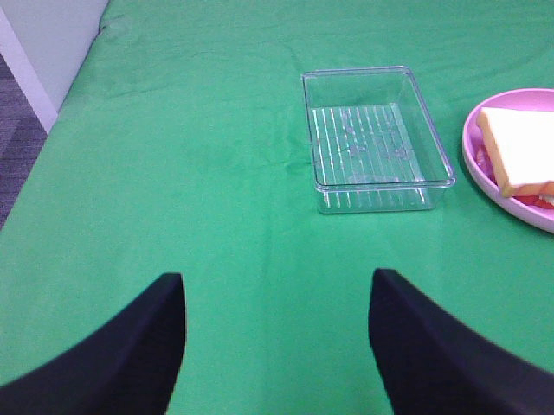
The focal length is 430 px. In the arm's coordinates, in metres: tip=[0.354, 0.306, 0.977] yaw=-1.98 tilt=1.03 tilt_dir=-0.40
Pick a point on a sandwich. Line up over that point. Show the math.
Sandwich: at (519, 151)
Where the gripper would land: below the picture
Offset right in the picture ≈ 0.245 m
Offset up in the picture ≈ 0.245 m
Picture right, in the arm's axes = (cos(yaw), sin(yaw)) = (cos(-1.98), sin(-1.98)) = (-0.398, -0.917)
Picture up, in the arm's axes = (-sin(yaw), cos(yaw)) = (0.917, -0.398)
Move = offset right × picture right + offset up × picture up = 0.245 × (-0.398, -0.917) + 0.245 × (0.917, -0.398) = (0.127, -0.322) m
Target = tip + move = (0.354, 0.306) + (0.127, -0.322) = (0.481, -0.016) m
Distance to move = √(0.127² + (-0.322)²) = 0.346 m
Lined up before moving (within 0.02 m)? 0.346 ≥ 0.02, so no
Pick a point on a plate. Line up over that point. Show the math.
Plate: at (475, 147)
Where the gripper would land: below the picture
Offset right in the picture ≈ 0.227 m
Offset up in the picture ≈ 0.286 m
Picture right, in the arm's axes = (cos(yaw), sin(yaw)) = (cos(-1.98), sin(-1.98)) = (-0.398, -0.917)
Picture up, in the arm's axes = (-sin(yaw), cos(yaw)) = (0.917, -0.398)
Move = offset right × picture right + offset up × picture up = 0.227 × (-0.398, -0.917) + 0.286 × (0.917, -0.398) = (0.172, -0.322) m
Target = tip + move = (0.354, 0.306) + (0.172, -0.322) = (0.526, -0.016) m
Distance to move = √(0.172² + (-0.322)²) = 0.365 m
Lined up before moving (within 0.02 m)? 0.365 ≥ 0.02, so no
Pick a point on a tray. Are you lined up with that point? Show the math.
Tray: at (374, 139)
Where the gripper would land: below the picture
Offset right in the picture ≈ 0.120 m
Offset up in the picture ≈ 0.312 m
Picture right, in the arm's axes = (cos(yaw), sin(yaw)) = (cos(-1.98), sin(-1.98)) = (-0.398, -0.917)
Picture up, in the arm's axes = (-sin(yaw), cos(yaw)) = (0.917, -0.398)
Move = offset right × picture right + offset up × picture up = 0.120 × (-0.398, -0.917) + 0.312 × (0.917, -0.398) = (0.238, -0.234) m
Target = tip + move = (0.354, 0.306) + (0.238, -0.234) = (0.592, 0.072) m
Distance to move = √(0.238² + (-0.234)²) = 0.334 m
Lined up (within 0.02 m)? 0.334 ≥ 0.02, so no
